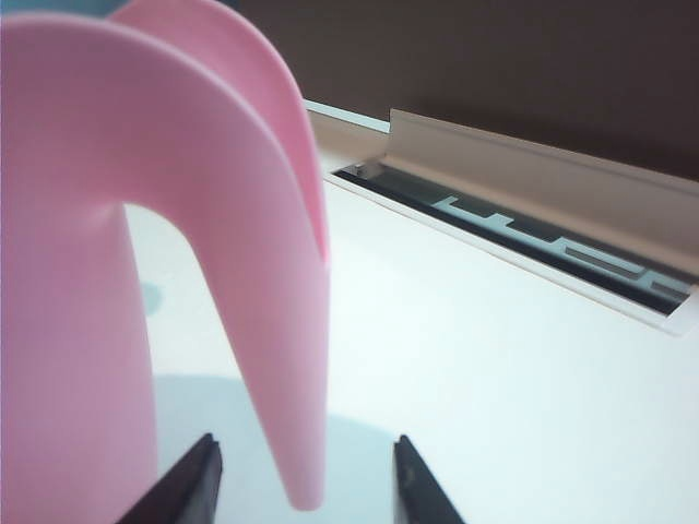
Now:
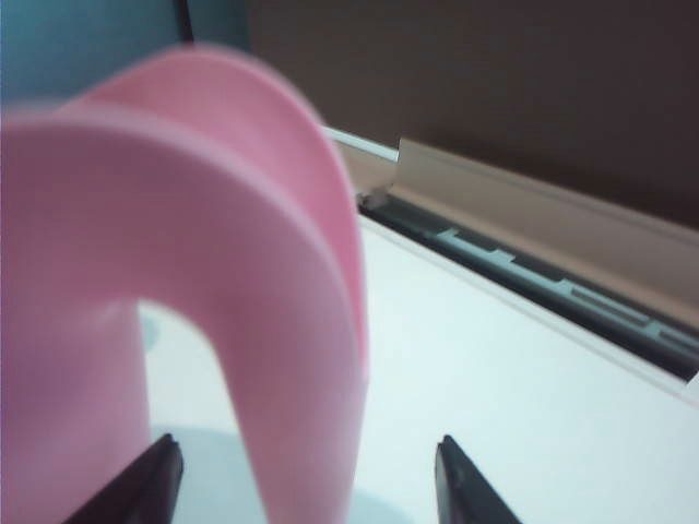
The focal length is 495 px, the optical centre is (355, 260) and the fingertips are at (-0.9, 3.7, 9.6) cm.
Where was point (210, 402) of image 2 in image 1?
[211, 352]
